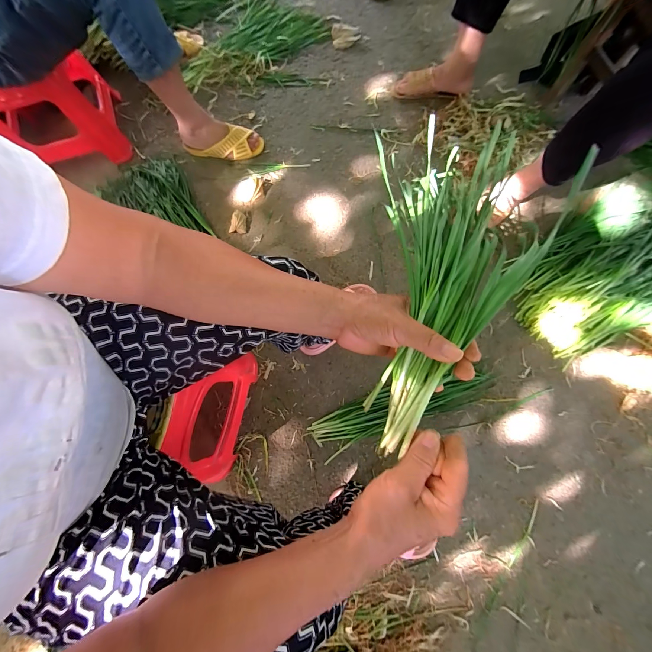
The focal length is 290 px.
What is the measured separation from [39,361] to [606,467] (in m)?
1.030

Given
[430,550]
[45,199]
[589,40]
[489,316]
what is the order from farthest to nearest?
[589,40] > [430,550] > [489,316] > [45,199]

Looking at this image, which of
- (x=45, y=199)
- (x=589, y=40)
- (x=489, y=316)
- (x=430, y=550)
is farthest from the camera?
(x=589, y=40)

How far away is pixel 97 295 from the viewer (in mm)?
253

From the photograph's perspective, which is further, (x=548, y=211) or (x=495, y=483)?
(x=548, y=211)

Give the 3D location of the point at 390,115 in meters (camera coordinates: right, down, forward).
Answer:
(0.200, -0.649, 0.887)

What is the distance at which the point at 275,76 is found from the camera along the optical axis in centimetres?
91.1

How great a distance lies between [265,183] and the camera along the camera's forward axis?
32.90 inches

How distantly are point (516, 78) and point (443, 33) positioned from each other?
28.0 centimetres

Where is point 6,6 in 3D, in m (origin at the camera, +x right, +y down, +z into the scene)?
(-0.547, -0.547, 0.492)

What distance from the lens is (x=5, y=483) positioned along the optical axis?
17.6 centimetres

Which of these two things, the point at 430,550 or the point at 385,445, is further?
the point at 430,550

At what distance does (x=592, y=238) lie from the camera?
74.3cm

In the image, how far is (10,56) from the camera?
55.9 cm

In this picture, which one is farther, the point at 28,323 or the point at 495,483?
the point at 495,483

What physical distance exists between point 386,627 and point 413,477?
646mm

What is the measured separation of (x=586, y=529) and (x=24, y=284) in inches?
41.02

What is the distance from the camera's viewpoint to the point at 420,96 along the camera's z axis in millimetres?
867

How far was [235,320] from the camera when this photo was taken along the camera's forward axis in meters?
0.291

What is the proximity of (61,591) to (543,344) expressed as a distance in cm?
94.5

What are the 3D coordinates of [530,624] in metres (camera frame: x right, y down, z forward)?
(0.440, 0.642, 0.618)

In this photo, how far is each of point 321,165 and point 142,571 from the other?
924 millimetres

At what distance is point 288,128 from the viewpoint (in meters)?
0.876
